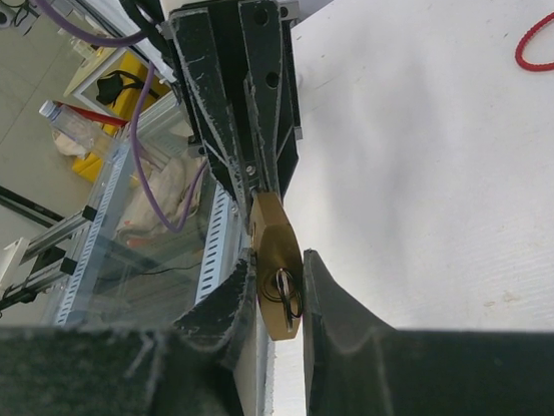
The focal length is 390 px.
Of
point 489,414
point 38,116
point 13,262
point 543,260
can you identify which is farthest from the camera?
point 38,116

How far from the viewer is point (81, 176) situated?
263.3 centimetres

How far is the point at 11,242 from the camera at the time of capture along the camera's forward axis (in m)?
2.213

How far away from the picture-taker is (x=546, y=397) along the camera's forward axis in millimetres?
30

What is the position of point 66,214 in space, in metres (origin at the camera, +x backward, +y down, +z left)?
(-2.495, 0.038, 1.336)

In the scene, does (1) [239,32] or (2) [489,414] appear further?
(1) [239,32]

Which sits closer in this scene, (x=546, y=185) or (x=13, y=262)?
(x=546, y=185)

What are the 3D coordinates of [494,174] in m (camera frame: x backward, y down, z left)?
(-0.310, -0.027, -0.176)

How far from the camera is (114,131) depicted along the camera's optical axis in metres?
1.108

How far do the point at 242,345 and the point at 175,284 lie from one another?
1.684ft

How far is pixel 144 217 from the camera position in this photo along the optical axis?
2.420 ft

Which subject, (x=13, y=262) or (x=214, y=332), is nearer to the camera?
(x=214, y=332)

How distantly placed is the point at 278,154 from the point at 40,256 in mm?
903

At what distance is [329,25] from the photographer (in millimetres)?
608

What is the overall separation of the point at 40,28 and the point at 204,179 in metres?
2.768

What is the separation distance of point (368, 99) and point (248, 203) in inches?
11.98

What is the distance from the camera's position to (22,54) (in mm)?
2530

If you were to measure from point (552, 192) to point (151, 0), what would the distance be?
31.5 centimetres

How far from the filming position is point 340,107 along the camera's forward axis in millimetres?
484

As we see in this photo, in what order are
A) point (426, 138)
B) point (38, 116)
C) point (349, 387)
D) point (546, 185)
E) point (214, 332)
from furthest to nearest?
point (38, 116) > point (426, 138) > point (546, 185) > point (214, 332) > point (349, 387)

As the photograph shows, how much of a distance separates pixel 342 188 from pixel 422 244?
116 mm

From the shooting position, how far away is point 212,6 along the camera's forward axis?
21.0cm

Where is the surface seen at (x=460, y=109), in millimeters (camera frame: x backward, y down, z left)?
(-365, -93, -174)
